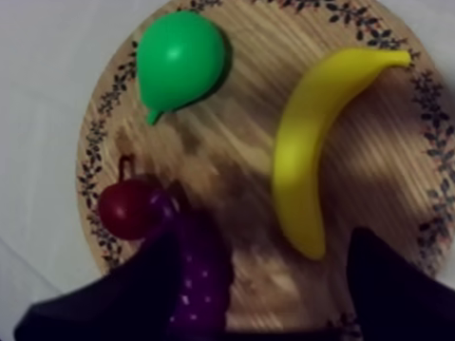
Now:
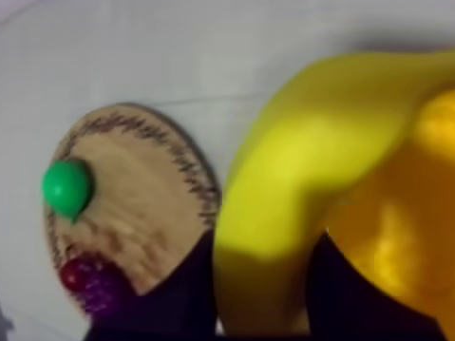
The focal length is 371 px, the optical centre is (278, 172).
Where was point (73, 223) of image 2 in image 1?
[153, 122]
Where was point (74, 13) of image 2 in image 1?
out of view
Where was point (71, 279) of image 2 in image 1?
[120, 213]
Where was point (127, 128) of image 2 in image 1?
[344, 18]
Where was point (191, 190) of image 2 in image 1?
[430, 149]
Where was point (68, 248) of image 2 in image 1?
[123, 159]
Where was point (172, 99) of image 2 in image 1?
[426, 16]
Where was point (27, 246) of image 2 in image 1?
[33, 130]
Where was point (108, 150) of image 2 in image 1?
[285, 34]
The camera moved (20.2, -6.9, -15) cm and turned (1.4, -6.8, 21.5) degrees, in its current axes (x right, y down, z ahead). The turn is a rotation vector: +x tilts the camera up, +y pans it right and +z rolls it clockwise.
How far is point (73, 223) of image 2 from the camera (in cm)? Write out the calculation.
In image 1: (153, 122)
Lens distortion: too large to triangulate
Depth: about 44.4 cm
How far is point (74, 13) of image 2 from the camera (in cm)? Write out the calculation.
In image 1: out of view, so can't triangulate
Depth: about 43.2 cm
